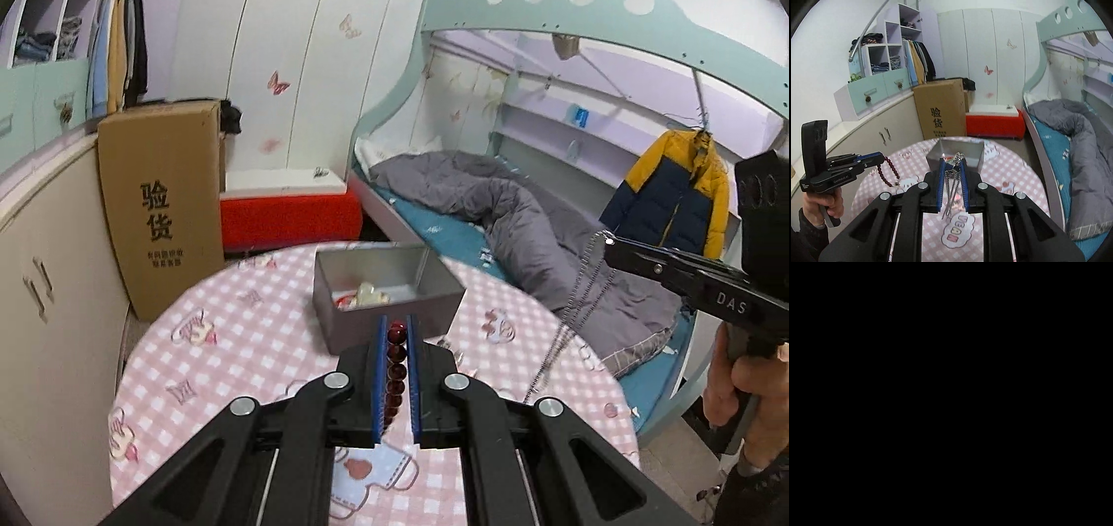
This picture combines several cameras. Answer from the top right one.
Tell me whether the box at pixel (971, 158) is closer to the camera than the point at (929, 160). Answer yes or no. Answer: No.
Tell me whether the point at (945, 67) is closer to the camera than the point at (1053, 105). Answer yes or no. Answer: No.
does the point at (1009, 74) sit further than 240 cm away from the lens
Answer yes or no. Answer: No.
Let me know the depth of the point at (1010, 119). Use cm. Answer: Roughly 138 cm.
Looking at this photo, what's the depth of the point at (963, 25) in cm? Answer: Roughly 122 cm.
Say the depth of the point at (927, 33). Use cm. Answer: Roughly 131 cm.
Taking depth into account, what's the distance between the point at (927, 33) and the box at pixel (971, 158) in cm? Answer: Roughly 177 cm.
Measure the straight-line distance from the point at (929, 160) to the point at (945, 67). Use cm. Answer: Roughly 162 cm.
